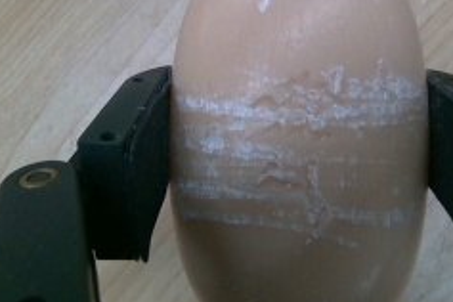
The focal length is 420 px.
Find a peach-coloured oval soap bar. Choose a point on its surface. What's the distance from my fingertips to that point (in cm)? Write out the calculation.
Where the fingertips would meet: at (289, 99), depth ≈ 11.2 cm
Peach-coloured oval soap bar: at (299, 115), depth ≈ 7.4 cm
Forward = object depth - fingertip depth = 7.4 - 11.2 = -3.8 cm
Right of the fingertips ≈ -0.2 cm
Down from the fingertips ≈ 0.2 cm
Total distance = √(forward² + right² + down²) = √((-3.8)² + (-0.2)² + 0.2²) = 3.8 cm
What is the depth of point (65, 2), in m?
0.150
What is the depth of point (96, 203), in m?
0.070
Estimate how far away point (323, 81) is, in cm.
7.4
